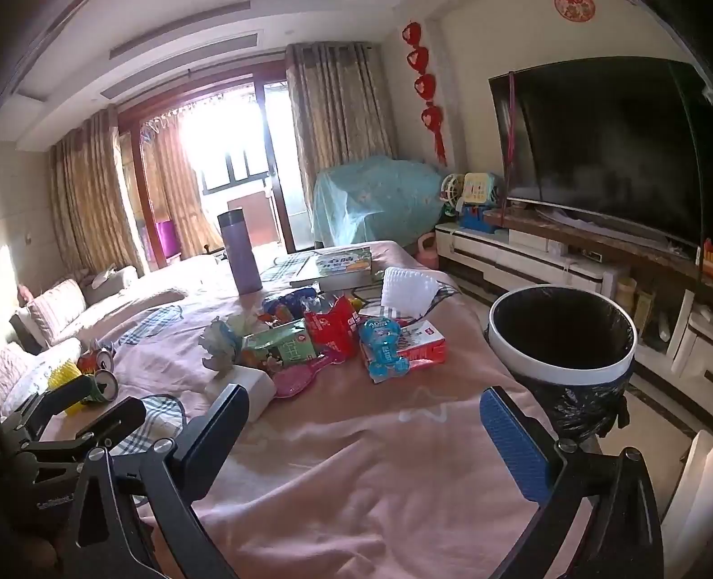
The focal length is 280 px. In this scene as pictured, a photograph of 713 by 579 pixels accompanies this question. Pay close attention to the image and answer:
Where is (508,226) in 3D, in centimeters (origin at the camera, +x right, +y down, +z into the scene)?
(71.3, -30.8, 114.4)

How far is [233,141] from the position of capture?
3112mm

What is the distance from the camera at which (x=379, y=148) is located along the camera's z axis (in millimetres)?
2449

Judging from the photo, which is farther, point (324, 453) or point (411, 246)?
point (411, 246)

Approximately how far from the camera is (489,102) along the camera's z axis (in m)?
1.279

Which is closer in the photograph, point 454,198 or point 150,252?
point 454,198

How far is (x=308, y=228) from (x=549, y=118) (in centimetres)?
219.9

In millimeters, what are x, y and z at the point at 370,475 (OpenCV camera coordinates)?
(10, 138, 173)

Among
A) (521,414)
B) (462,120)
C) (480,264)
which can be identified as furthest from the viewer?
(462,120)

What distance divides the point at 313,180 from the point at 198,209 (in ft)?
6.476

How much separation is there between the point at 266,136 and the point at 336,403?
103.72 inches

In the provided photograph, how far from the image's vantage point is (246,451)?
8.12 inches

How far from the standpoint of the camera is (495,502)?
0.126m

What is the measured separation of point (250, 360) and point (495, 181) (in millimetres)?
1539

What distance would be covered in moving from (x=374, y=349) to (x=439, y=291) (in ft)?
0.657

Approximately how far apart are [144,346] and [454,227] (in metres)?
1.625

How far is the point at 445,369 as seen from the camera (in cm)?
26.9

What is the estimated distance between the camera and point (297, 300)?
0.409 meters

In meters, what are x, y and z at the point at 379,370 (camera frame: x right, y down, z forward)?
(0.020, 0.070, 0.234)

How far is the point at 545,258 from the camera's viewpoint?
97.8cm

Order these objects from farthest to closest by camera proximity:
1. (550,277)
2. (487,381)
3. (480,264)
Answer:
(480,264) > (550,277) > (487,381)

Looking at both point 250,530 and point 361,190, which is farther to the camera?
point 361,190

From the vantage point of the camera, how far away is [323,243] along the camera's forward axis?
2355mm
